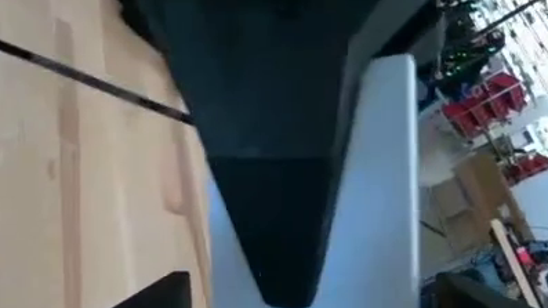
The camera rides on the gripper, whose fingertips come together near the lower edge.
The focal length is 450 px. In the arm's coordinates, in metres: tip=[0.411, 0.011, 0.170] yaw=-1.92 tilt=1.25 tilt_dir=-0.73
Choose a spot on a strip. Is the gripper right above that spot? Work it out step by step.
Strip: pixel (385, 174)
Spot straight below the gripper: (322, 292)
Offset right in the image: about -0.013 m (as if seen from straight overhead; perspective puts the point's pixel right of the landing spot)
Offset up in the image: about 0.012 m
Image right, in the arm's axes = (cos(yaw), sin(yaw)) = (cos(-1.92), sin(-1.92)) = (-0.342, -0.940)
Image up, in the arm's axes = (-sin(yaw), cos(yaw)) = (0.940, -0.342)
Move = offset right * image right + offset up * image up = -0.013 * (-0.342, -0.940) + 0.012 * (0.940, -0.342) = (0.016, 0.008) m
Target = tip + move = (0.411, 0.011) + (0.016, 0.008) = (0.427, 0.019) m
Distance to move = sqrt(0.016^2 + 0.008^2) = 0.018 m
Lined up (within 0.02 m)? 0.018 < 0.02, so yes
